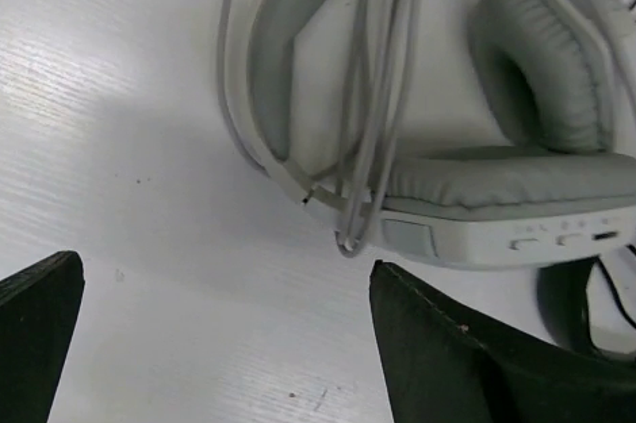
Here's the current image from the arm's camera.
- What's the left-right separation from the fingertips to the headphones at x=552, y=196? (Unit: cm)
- The arm's lateral step to align the jaws with the headphones at x=552, y=196 is 13.0cm to the right.
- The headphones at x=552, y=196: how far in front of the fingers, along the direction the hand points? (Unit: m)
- Measured along the approach axis, the fingertips are short of the headphones at x=552, y=196 by 0.058m.
